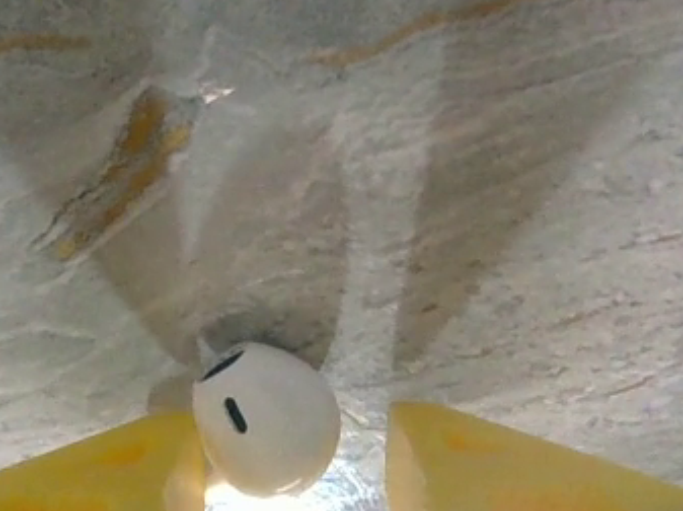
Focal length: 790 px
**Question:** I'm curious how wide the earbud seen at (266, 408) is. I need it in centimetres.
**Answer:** roughly 1.8 centimetres

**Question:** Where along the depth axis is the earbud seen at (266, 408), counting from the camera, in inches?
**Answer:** roughly 3.4 inches

